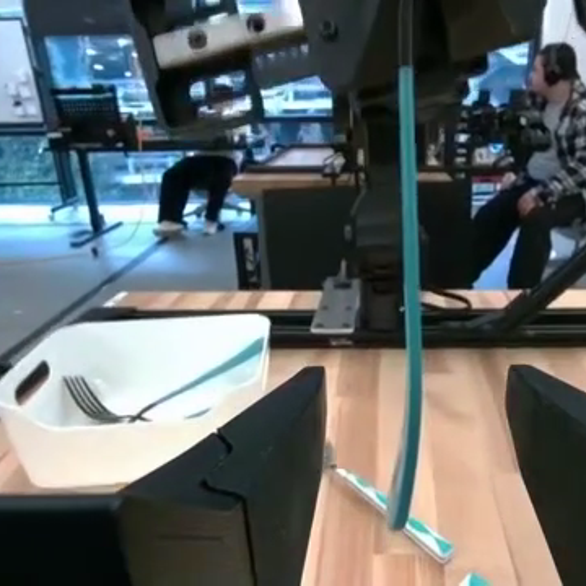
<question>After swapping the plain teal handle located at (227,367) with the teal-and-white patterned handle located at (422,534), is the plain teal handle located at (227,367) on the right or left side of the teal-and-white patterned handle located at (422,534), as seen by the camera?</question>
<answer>Right.</answer>
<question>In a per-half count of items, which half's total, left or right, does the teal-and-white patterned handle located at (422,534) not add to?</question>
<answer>Left.</answer>
